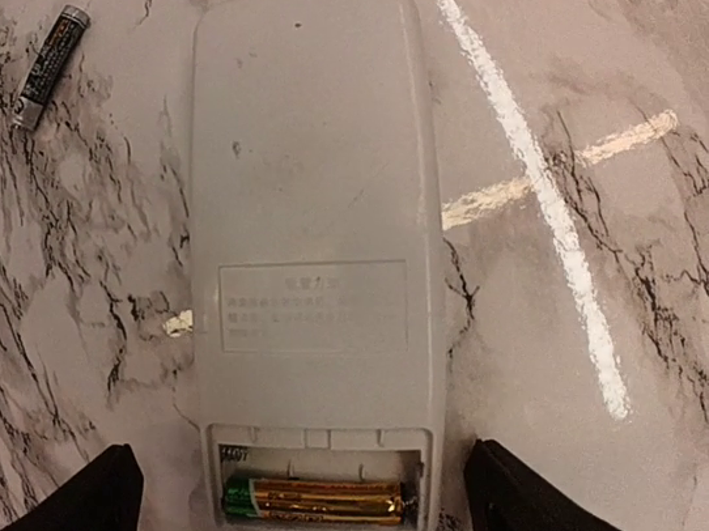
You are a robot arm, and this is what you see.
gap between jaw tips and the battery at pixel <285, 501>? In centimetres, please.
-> 0.8 centimetres
